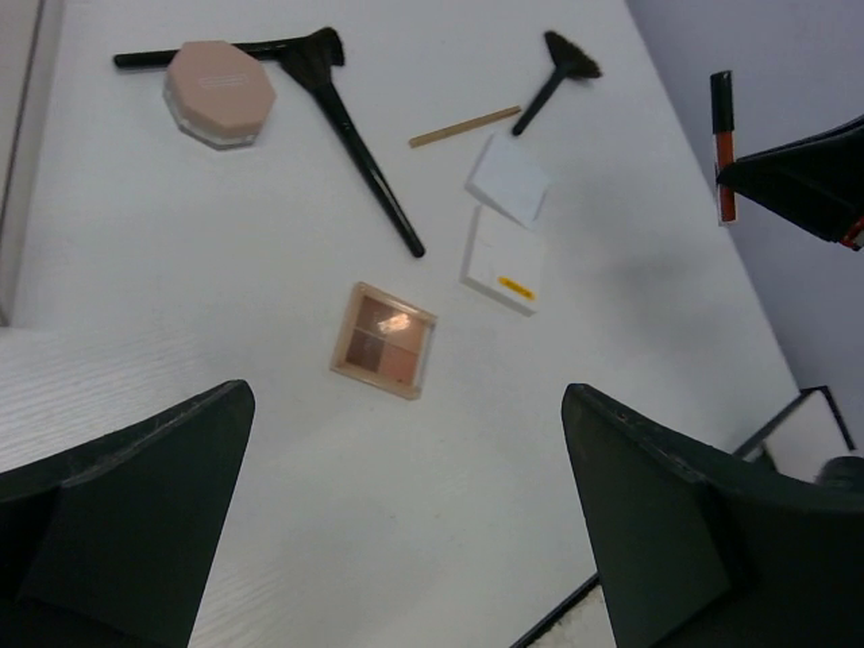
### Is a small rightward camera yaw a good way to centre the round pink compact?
no

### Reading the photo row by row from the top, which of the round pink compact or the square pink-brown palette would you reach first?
the round pink compact

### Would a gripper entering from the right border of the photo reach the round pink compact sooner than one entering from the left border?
no

